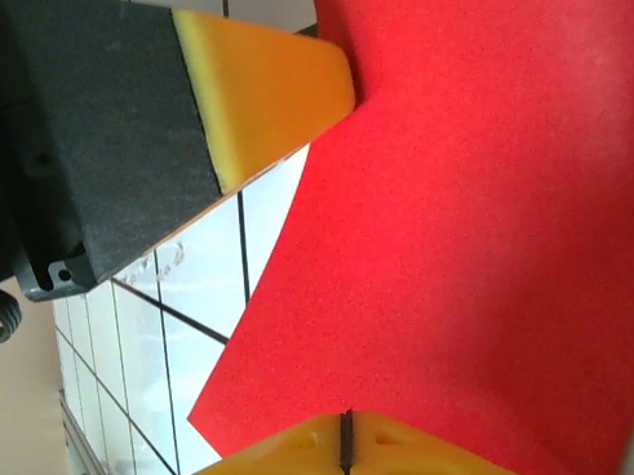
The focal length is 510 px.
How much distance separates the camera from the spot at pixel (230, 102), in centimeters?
10.0
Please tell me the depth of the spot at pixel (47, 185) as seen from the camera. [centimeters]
11.5
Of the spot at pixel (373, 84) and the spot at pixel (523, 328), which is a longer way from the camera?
spot at pixel (373, 84)
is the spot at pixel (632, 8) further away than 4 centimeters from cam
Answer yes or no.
yes
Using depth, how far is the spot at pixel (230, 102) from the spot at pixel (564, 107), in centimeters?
6.0
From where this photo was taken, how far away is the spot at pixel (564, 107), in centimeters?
8.1
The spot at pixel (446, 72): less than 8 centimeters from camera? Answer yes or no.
no
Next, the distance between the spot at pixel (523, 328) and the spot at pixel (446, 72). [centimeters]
5.1
